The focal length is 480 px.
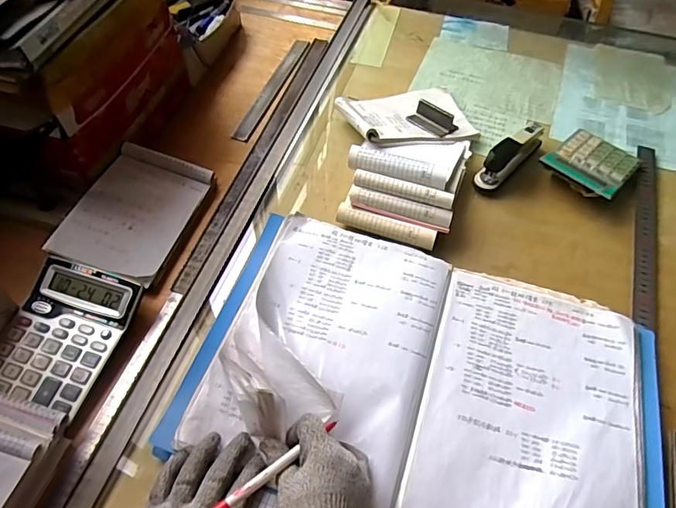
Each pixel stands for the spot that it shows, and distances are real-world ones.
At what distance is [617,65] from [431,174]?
1.825 feet

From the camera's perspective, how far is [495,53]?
2.997ft

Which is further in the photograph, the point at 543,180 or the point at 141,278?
the point at 543,180

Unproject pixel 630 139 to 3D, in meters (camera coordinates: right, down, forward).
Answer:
(0.489, -0.192, 0.795)

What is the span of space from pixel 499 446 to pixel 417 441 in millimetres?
82

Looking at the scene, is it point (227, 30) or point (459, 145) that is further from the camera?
point (227, 30)

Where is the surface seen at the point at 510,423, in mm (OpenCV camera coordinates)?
(178, 175, 491)

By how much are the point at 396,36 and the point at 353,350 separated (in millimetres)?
679

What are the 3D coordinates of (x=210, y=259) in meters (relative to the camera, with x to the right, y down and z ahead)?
(-0.167, 0.007, 0.626)

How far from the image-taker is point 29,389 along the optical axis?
51.1 centimetres

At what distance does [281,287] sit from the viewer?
1.823 feet

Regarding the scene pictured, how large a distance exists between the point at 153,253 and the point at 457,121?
50.9cm

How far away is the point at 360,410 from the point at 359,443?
0.032m

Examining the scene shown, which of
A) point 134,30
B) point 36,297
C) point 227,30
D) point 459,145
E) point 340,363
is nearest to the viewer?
point 340,363

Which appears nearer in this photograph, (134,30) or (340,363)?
(340,363)

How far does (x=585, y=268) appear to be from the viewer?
2.073ft

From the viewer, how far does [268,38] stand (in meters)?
0.927

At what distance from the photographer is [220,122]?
2.598 feet

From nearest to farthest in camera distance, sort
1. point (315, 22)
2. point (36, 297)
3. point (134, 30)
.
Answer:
point (36, 297)
point (134, 30)
point (315, 22)

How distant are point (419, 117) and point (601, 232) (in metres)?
0.318

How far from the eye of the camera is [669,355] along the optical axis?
57.3 cm

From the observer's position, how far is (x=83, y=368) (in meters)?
0.519

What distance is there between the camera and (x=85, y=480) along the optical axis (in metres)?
0.473
